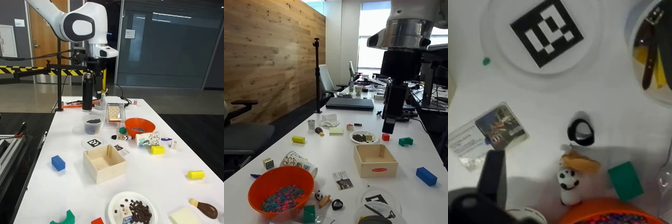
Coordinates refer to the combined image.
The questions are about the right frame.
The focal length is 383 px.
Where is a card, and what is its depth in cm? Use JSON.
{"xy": [489, 135], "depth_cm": 43.8}
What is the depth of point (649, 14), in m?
0.32
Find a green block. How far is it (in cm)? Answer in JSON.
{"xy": [626, 181], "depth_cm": 43.7}
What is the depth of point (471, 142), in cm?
44.1
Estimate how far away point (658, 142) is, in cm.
44.8
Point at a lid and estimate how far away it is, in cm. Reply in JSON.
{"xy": [494, 20], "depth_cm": 38.3}
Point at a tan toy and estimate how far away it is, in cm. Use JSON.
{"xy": [579, 161], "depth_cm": 44.0}
